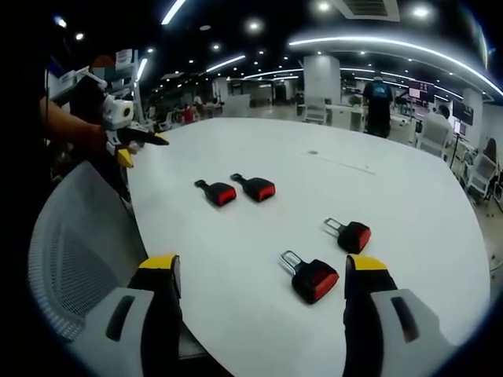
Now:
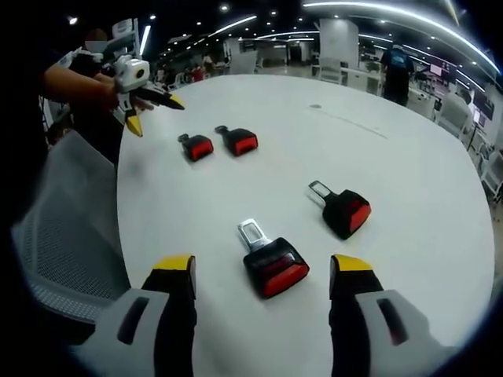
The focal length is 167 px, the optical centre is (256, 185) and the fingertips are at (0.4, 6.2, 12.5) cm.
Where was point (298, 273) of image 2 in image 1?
[332, 281]
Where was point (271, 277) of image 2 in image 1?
[317, 285]
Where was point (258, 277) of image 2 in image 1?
[305, 289]
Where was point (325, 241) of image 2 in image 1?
[342, 259]
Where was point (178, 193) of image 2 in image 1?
[213, 234]
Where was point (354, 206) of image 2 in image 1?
[360, 232]
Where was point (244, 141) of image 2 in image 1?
[265, 190]
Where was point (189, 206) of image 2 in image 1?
[228, 244]
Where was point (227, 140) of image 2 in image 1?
[246, 187]
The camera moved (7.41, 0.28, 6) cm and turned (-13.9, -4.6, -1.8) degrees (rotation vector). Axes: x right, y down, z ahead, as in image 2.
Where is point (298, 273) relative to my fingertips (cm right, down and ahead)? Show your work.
In image 1: (332, 281)
Lens distortion: too large to triangulate
Depth by eye ≈ 13.0 cm
Right of the camera ≈ 3.7 cm
Down from the camera ≈ 7.8 cm
From the fingertips = (right, down, depth) − fingertips = (3.7, 7.8, 13.0) − (0.4, 6.2, 12.5) = (3.3, 1.6, 0.5) cm
Between the fingers? maybe
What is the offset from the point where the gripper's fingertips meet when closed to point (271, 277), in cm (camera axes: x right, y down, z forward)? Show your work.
In image 1: (317, 285)
Lens distortion: too large to triangulate
Depth by eye ≈ 12.8 cm
Right of the camera ≈ 1.3 cm
Down from the camera ≈ 7.9 cm
From the fingertips = (right, down, depth) − fingertips = (1.3, 7.9, 12.8) − (0.4, 6.2, 12.5) = (0.9, 1.7, 0.3) cm
Between the fingers? maybe
